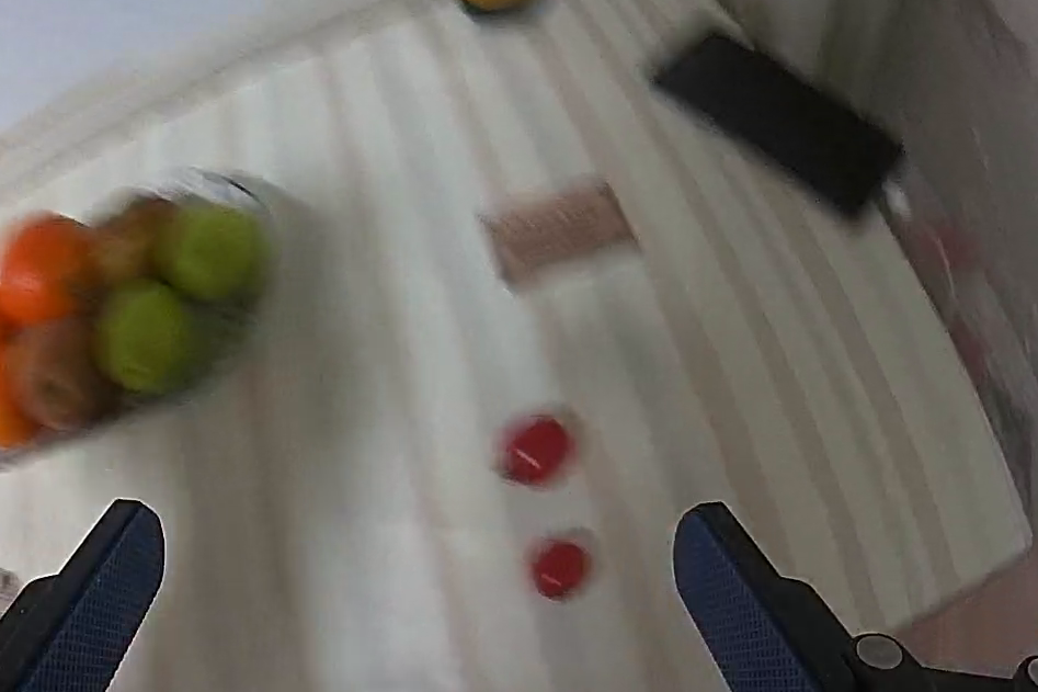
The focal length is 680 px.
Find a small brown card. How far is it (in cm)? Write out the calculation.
Pixel: (551, 231)
Edge pixels: (496, 254), (620, 209)
Apparent size = √((620 - 496)² + (254 - 209)²) = 132 px
Real size ≈ 7.2 cm
Distance from the camera = focal length × real size / apparent size = 680 × 7.2 / 132 = 37.1 cm
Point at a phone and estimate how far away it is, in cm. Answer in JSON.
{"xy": [722, 78], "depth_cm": 35.5}
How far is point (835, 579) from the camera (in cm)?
24.6
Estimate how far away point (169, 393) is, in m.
0.36
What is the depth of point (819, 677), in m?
0.06
